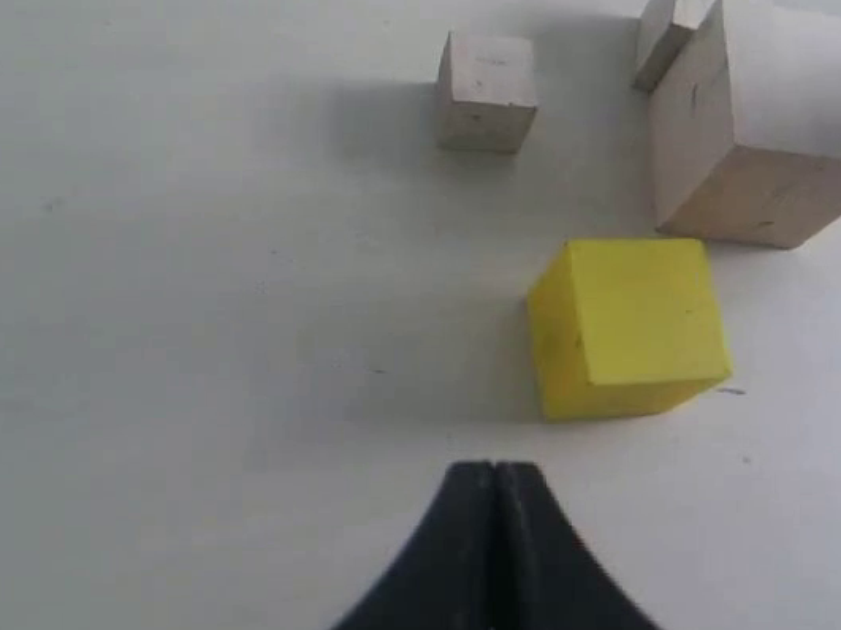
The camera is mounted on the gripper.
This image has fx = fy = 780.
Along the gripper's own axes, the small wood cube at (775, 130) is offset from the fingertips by 0.115 m right, 0.029 m up and 0.231 m forward.
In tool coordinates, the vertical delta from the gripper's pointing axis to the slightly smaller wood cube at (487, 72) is 0.050 m up.
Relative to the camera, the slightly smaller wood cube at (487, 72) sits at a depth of 0.353 m.
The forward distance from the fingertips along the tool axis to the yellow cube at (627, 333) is 0.172 m.
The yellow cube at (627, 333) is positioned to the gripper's right.
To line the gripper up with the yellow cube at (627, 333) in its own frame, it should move 0.049 m right and 0.039 m down.
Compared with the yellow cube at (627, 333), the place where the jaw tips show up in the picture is lower.
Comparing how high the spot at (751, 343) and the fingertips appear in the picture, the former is higher.
